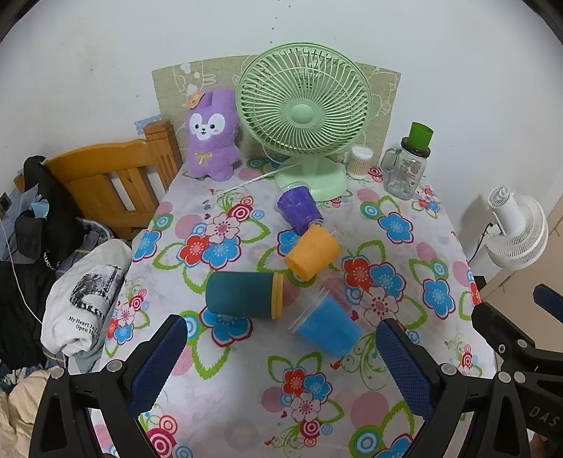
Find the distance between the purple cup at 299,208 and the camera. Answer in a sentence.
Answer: The purple cup at 299,208 lies at roughly 419 mm from the camera.
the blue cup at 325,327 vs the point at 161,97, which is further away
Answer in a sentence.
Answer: Looking at the blue cup at 325,327 and the point at 161,97, the one further back is the point at 161,97.
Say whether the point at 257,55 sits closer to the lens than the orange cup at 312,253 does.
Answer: No.
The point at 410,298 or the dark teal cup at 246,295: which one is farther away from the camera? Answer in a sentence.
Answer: Out of the point at 410,298 and the dark teal cup at 246,295, the one further from the camera is the point at 410,298.
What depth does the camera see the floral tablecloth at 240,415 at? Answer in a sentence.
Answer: The floral tablecloth at 240,415 appears at a camera distance of 236 mm.
